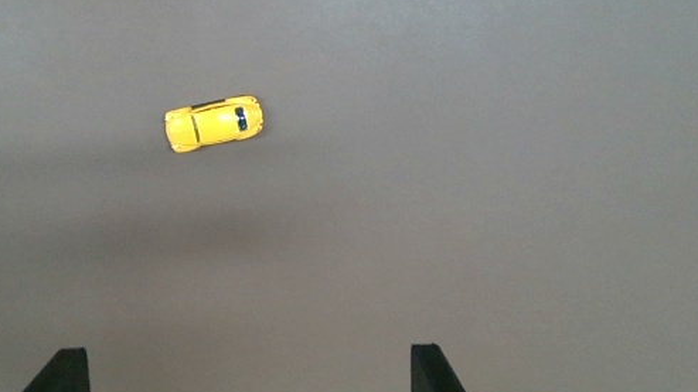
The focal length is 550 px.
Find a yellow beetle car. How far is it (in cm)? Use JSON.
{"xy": [232, 118], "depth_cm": 58.0}
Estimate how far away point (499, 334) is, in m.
0.644
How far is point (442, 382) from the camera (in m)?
0.126
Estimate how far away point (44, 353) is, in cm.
68.1
